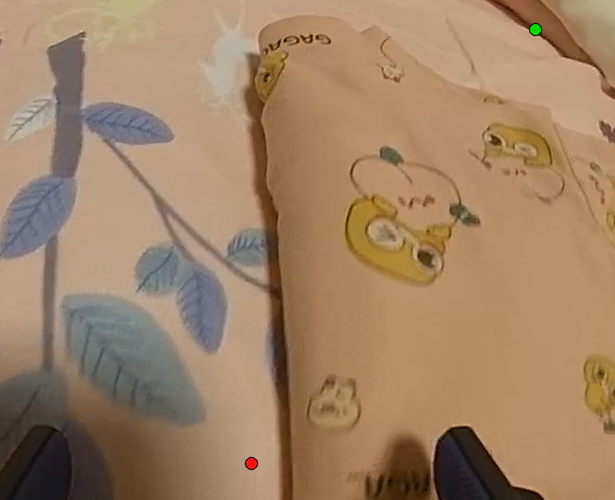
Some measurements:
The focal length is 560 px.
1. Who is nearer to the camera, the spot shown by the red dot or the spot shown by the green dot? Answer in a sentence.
The spot shown by the red dot is in front.
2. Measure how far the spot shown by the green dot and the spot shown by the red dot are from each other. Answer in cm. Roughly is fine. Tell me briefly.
~39 cm
